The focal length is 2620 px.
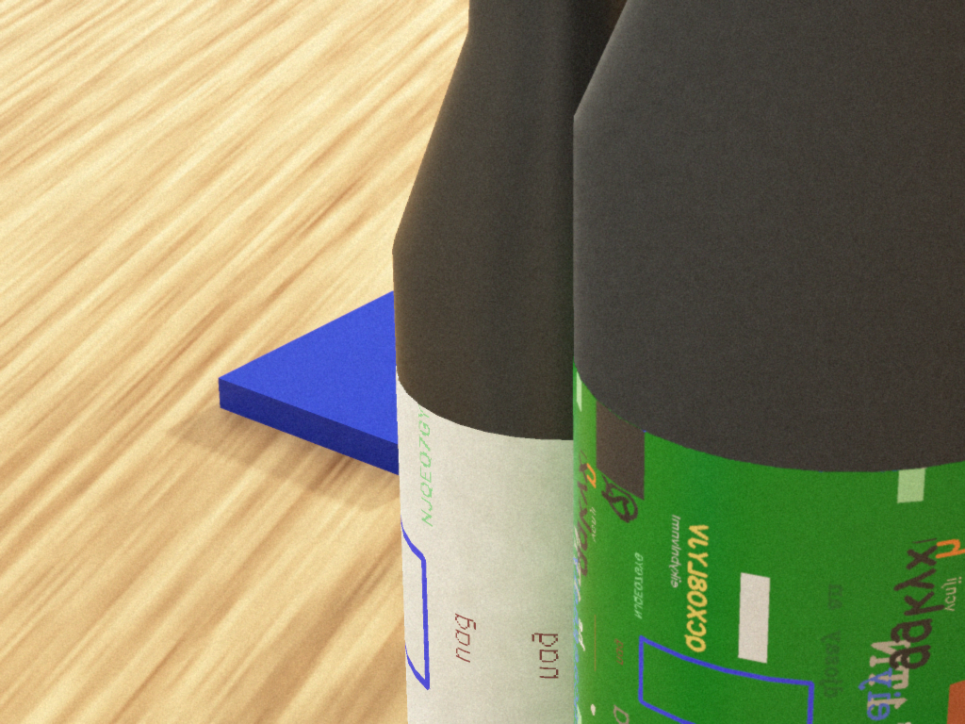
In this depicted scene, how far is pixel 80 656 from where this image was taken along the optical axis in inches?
23.59

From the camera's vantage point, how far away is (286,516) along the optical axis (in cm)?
65.7

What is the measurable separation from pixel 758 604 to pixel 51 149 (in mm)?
565

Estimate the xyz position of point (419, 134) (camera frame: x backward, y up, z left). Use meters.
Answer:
(-0.898, 0.078, 0.021)

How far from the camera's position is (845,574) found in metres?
0.363

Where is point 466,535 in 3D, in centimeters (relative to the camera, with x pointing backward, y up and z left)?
(-45.7, -3.0, 0.3)

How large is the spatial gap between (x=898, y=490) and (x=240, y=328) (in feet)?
1.381

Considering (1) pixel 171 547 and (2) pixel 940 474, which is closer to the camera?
(2) pixel 940 474

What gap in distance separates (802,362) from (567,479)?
0.101m

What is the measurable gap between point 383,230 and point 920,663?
1.537 ft

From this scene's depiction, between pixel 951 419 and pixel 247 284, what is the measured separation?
1.486 ft

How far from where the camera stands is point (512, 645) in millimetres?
462

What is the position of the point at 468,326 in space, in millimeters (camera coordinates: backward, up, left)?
(-439, 6, 2)

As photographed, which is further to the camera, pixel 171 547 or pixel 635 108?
pixel 171 547

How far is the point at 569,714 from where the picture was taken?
46.6 centimetres

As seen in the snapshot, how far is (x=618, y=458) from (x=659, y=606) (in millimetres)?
22

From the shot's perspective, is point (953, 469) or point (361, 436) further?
point (361, 436)

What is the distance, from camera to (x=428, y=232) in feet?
1.455

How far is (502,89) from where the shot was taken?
431mm

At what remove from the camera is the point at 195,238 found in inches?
32.26

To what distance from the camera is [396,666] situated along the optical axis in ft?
1.946
